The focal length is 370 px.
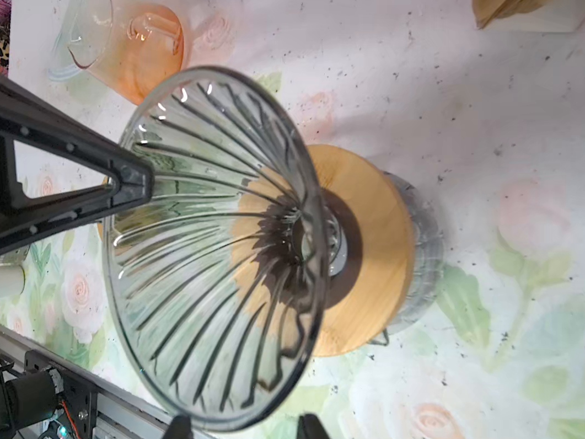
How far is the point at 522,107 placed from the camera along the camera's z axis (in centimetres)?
24.7

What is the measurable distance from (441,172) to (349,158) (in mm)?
112

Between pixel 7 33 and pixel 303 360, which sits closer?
pixel 303 360

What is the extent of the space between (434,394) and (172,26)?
1.259 ft

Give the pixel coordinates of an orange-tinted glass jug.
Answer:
(124, 44)

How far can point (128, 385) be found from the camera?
42.5 cm

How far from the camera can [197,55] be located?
15.26 inches

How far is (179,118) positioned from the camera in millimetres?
132

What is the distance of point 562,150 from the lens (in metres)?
0.237

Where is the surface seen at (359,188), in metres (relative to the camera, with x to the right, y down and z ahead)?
(0.029, -0.013, 0.178)

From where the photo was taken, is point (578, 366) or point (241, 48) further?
point (241, 48)

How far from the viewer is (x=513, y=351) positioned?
24.4 cm

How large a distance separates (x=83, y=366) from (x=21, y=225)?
437 mm

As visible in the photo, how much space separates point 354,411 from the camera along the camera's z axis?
0.290 metres

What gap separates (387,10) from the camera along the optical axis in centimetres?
28.9

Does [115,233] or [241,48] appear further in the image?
[241,48]

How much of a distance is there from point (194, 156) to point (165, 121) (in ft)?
0.059

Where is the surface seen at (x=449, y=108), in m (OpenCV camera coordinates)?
(0.103, -0.069, 0.266)
